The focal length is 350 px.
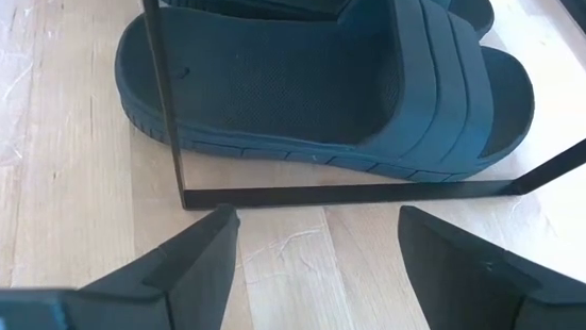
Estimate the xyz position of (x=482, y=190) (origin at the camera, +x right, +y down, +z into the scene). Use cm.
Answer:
(11.7, 1.5, 21.4)

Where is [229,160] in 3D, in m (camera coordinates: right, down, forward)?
(-0.035, -0.003, 0.187)

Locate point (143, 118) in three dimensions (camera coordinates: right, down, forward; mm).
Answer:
(-72, -22, 165)

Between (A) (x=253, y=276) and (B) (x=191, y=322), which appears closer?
(B) (x=191, y=322)

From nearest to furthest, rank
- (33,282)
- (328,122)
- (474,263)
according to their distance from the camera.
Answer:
1. (474,263)
2. (33,282)
3. (328,122)

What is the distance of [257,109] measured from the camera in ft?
0.600

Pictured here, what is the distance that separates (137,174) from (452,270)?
150 mm

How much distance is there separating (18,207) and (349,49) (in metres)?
0.193

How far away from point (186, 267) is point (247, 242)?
0.100m

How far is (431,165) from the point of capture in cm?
18.8

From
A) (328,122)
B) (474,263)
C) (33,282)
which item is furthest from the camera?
(328,122)

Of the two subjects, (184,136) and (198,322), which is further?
(184,136)

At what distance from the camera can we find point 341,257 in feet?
0.578

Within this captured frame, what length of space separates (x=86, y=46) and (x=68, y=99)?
39 millimetres

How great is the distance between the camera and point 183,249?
7.7 centimetres

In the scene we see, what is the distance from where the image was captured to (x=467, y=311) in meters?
0.071

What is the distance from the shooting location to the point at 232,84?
186 mm

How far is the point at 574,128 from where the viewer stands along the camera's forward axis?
0.868 feet

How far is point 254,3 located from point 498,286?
0.201m

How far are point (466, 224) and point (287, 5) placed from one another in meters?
0.169

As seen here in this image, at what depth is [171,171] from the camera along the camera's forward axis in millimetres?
177

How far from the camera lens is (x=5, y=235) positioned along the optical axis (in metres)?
0.146

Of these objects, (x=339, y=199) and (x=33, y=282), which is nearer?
(x=33, y=282)
